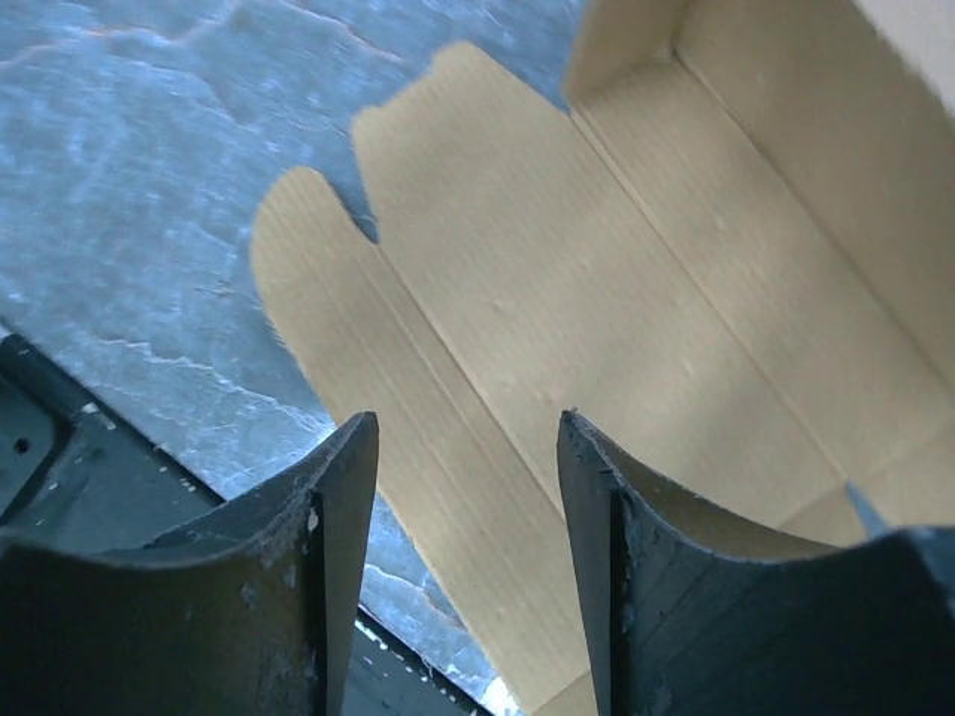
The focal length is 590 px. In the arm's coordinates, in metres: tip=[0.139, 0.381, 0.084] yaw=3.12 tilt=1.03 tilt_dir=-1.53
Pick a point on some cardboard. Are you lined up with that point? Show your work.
Cardboard: pixel (705, 260)
Going straight down, the gripper lands at: (486, 434)
Gap right in the image ≈ 0.082 m
Gap up in the image ≈ 0.064 m
Image right, in the arm's axes = (cos(yaw), sin(yaw)) = (cos(3.12), sin(3.12)) = (-1.000, 0.022)
Image up, in the arm's axes = (-sin(yaw), cos(yaw)) = (-0.022, -1.000)
Move = gap right × image right + gap up × image up = 0.082 × (-1.000, 0.022) + 0.064 × (-0.022, -1.000) = (-0.083, -0.062) m
Target = tip + move = (0.139, 0.381) + (-0.083, -0.062) = (0.056, 0.319) m
Length of the move = √((-0.083)² + (-0.062)²) = 0.104 m
Lined up (within 0.02 m)? 0.104 ≥ 0.02, so no
